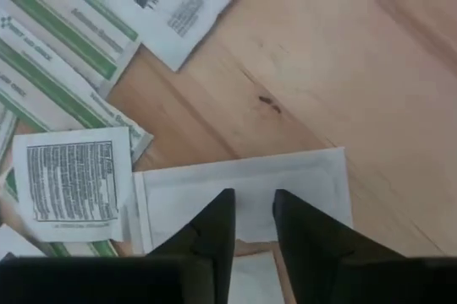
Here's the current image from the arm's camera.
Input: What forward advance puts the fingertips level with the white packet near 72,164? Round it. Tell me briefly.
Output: 0.01m forward.
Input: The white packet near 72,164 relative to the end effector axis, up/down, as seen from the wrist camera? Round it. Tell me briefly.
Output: 0.01m up relative to the gripper axis.
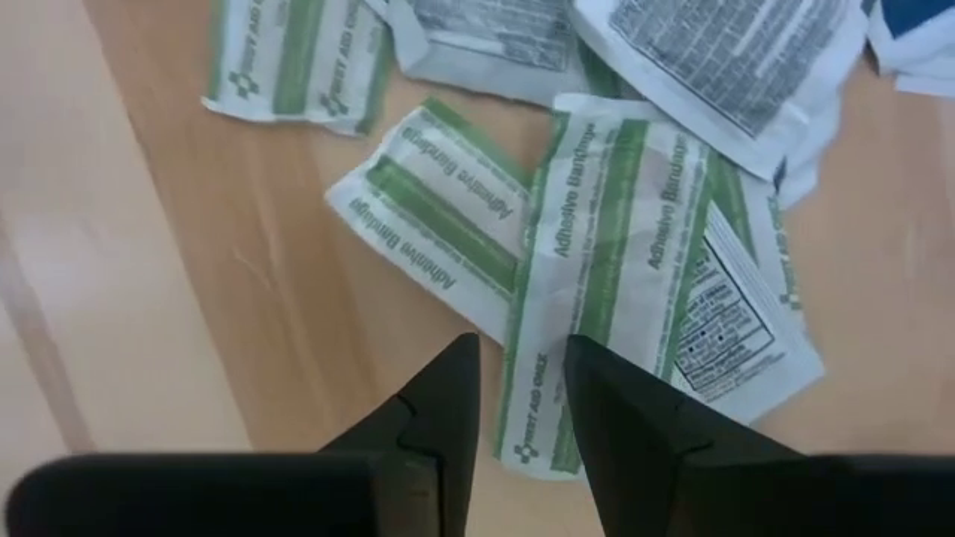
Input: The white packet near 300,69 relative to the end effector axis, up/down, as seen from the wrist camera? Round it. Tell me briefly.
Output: 0.06m up relative to the gripper axis.
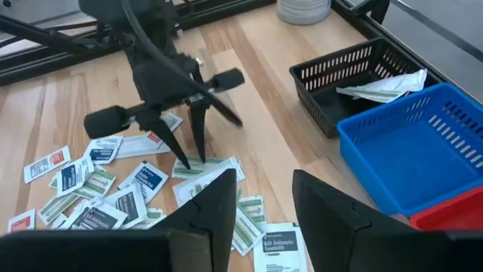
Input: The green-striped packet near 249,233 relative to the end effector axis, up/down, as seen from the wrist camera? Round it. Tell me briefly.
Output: 0.14m down relative to the gripper axis.
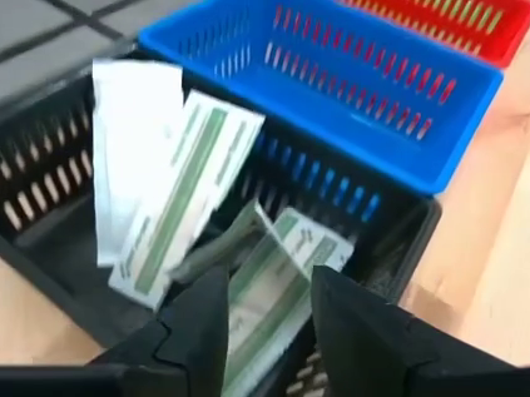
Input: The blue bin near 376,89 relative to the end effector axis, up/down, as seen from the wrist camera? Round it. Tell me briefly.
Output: 0.04m up relative to the gripper axis.
